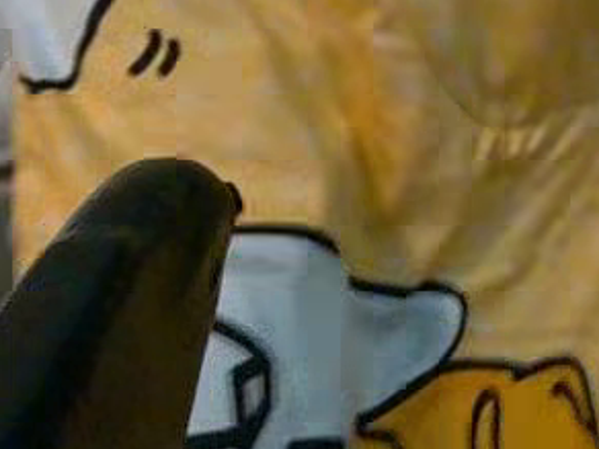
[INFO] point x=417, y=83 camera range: 336mm
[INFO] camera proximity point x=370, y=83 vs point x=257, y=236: Point x=257, y=236
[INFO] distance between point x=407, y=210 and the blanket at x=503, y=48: 81mm
